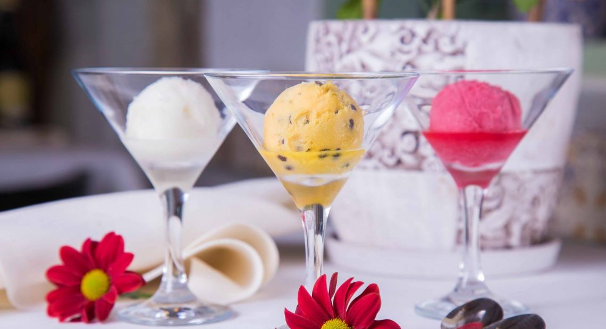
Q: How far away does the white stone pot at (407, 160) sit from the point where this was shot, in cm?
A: 78.5 centimeters.
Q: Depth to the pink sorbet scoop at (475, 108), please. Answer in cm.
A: 68.8 centimeters.
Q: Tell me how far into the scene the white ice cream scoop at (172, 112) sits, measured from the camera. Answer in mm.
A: 682 millimeters.
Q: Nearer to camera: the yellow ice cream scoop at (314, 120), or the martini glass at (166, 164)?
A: The yellow ice cream scoop.
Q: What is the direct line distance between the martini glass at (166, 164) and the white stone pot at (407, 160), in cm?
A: 17.3 centimeters.
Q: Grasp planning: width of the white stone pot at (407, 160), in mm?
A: 185 millimeters.
